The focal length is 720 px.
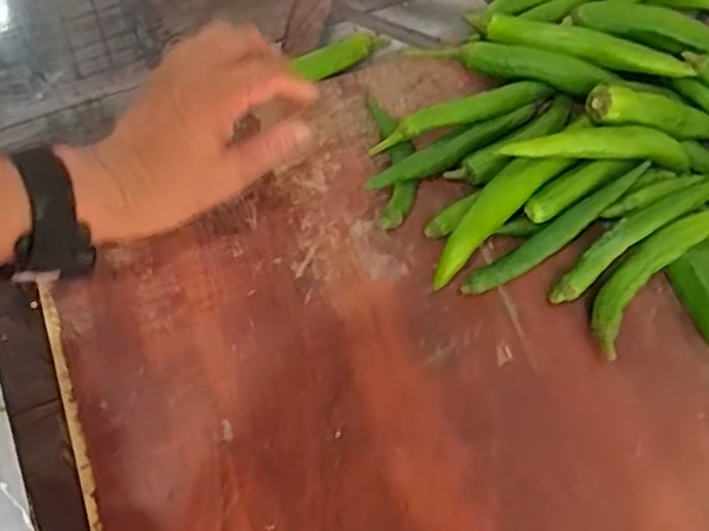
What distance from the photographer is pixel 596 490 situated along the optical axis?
1.379ft

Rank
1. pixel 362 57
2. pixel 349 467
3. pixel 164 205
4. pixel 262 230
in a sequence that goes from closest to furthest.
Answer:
pixel 164 205 → pixel 349 467 → pixel 262 230 → pixel 362 57

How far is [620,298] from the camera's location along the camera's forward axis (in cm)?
43.5

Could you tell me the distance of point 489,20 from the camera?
19.42 inches

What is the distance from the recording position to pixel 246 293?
454 mm

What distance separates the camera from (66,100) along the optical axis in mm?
512

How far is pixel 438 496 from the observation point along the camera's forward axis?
41.5cm

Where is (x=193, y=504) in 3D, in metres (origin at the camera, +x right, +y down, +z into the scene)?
(-0.092, 0.136, 0.410)

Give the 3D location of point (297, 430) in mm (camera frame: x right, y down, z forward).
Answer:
(-34, 98, 425)

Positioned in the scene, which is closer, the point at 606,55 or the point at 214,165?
the point at 214,165

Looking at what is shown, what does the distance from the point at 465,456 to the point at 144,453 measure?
188 mm

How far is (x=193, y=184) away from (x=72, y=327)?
13.4 cm

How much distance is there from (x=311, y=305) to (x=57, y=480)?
7.16 inches

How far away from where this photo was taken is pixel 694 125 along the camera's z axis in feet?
1.579

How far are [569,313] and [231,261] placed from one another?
216 millimetres

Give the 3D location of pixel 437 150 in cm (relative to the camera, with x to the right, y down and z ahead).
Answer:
(5.3, -7.4, 46.0)

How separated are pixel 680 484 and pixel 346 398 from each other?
201 millimetres

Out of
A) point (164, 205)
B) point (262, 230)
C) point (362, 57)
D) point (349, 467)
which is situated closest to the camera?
point (164, 205)

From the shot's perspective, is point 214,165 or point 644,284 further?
point 644,284

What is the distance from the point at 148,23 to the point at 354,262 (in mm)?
251

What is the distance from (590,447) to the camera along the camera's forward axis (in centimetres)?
42.9

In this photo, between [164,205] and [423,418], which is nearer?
[164,205]

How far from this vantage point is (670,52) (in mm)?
485
